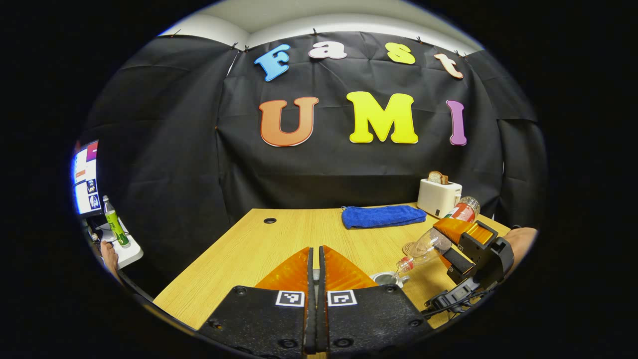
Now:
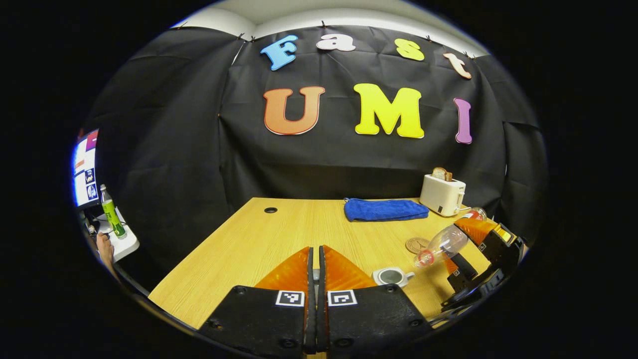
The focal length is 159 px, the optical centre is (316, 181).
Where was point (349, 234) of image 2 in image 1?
[346, 241]
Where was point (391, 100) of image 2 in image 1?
[383, 107]
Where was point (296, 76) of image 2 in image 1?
[290, 87]
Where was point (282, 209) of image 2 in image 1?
[281, 219]
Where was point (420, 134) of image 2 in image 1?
[414, 139]
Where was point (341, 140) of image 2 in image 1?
[336, 150]
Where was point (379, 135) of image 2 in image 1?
[373, 143]
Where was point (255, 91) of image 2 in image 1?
[251, 103]
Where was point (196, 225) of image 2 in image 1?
[198, 235]
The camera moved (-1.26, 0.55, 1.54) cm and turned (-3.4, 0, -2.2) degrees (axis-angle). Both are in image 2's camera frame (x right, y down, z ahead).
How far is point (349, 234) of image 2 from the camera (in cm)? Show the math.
In image 1: (346, 241)
Lens distortion: too large to triangulate
Estimated depth: about 44.5 cm
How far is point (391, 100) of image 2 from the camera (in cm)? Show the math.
In image 1: (383, 107)
Lens distortion: too large to triangulate
Estimated depth: about 59.1 cm
